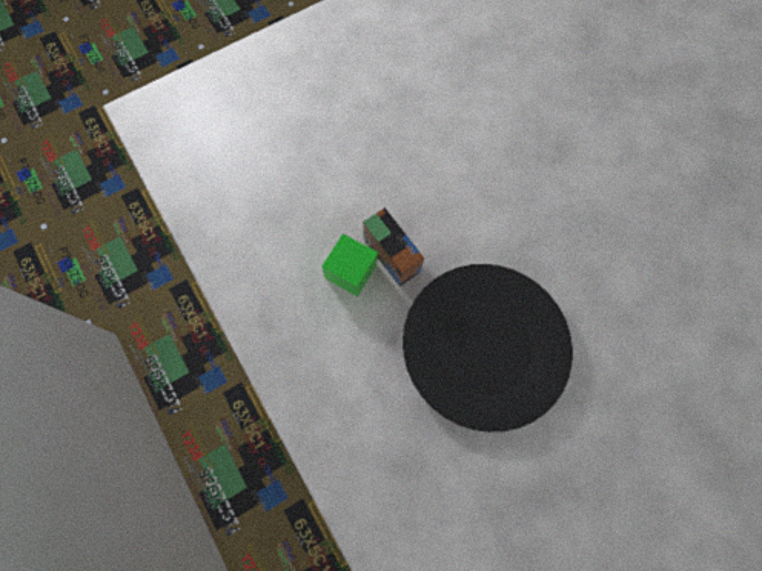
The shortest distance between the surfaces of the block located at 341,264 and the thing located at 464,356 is 6 centimeters.
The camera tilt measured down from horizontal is 74 degrees.
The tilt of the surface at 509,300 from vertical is 70 degrees.
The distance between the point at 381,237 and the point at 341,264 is 6 centimeters.
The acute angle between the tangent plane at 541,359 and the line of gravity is 69 degrees.
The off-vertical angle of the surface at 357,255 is 90 degrees.
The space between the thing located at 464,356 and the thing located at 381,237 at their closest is 2 centimeters.
